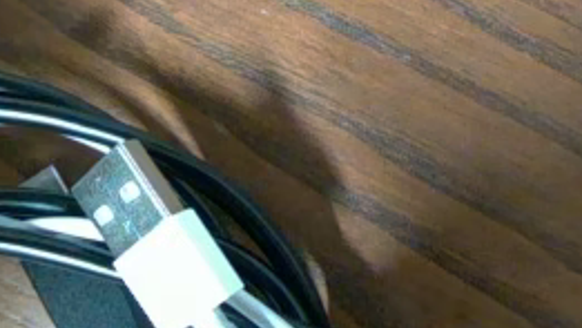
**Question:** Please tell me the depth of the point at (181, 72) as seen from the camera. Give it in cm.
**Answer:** 13.8 cm.

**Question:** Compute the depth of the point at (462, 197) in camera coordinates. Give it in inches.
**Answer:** 5.1 in.

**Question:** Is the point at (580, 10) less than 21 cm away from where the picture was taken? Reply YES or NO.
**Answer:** YES.

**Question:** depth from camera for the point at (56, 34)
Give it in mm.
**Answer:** 142 mm.

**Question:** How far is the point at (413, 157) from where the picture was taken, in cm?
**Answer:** 13.2 cm.

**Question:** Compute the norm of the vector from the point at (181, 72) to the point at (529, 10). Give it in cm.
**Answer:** 6.5 cm.

